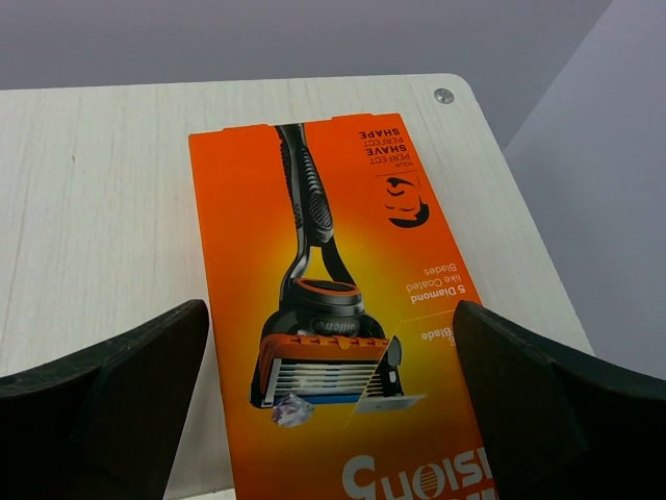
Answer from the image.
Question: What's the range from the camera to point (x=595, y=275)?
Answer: Roughly 12.4in.

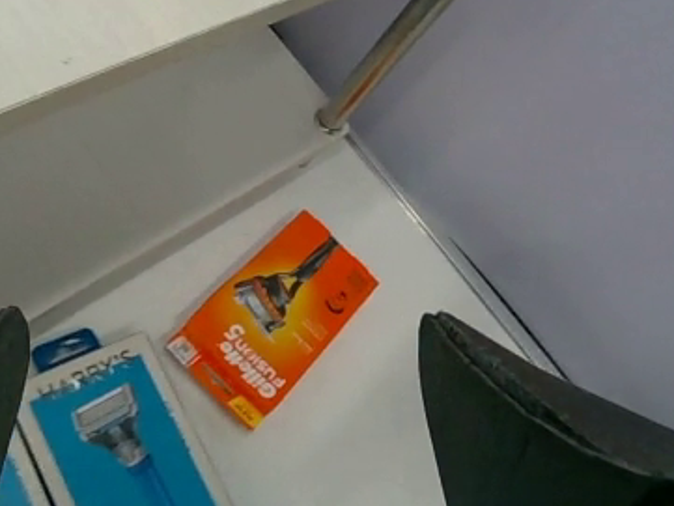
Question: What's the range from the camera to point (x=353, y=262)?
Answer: Roughly 27.2in.

